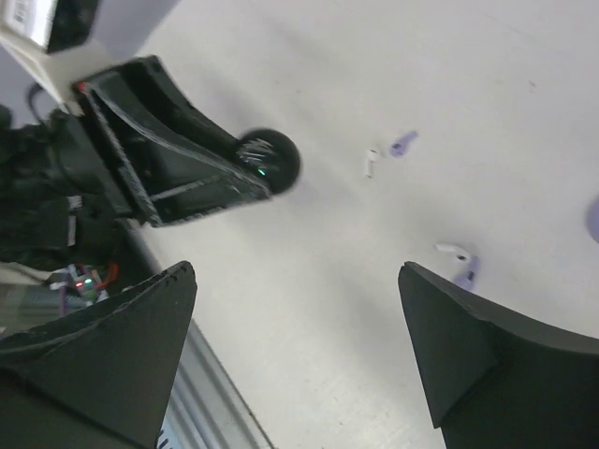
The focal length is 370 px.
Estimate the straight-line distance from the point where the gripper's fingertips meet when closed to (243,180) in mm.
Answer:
108

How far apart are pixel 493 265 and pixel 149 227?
40.3 centimetres

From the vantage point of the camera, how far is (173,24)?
1.788 ft

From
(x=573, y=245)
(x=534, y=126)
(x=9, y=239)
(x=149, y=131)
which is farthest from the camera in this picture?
(x=9, y=239)

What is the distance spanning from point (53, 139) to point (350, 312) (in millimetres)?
277

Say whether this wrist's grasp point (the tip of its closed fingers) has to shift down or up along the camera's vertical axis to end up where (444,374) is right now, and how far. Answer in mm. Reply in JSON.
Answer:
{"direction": "down", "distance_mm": 26}

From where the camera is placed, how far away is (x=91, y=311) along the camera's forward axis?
92 millimetres

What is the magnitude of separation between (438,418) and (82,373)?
0.323 ft

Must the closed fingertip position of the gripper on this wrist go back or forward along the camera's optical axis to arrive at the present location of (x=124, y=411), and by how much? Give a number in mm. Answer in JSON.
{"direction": "back", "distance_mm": 59}

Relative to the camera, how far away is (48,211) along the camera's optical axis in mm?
377

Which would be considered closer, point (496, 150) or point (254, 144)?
point (254, 144)

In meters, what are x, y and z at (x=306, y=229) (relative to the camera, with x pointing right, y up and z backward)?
(0.006, -0.003, -0.384)

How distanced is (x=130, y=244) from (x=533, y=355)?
490mm

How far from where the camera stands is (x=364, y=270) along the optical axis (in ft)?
1.150

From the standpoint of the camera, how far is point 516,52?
33.6 centimetres

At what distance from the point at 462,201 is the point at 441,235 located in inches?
1.42

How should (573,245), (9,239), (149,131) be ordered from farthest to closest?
(9,239) → (573,245) → (149,131)

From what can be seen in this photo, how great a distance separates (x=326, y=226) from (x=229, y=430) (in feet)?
0.765

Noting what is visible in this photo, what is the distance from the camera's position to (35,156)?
0.250 metres

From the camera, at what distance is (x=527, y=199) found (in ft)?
1.008

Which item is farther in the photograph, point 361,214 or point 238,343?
point 238,343

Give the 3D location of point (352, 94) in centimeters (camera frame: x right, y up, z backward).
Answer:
(5.6, 14.5, -39.7)

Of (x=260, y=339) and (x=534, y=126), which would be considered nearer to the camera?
(x=534, y=126)

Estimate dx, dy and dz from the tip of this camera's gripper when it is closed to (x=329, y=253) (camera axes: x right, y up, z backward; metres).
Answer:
(0.031, -0.009, -0.219)

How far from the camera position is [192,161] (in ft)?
0.773

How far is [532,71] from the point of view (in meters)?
0.327

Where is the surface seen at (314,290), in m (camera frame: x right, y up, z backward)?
(0.014, -0.064, -0.367)
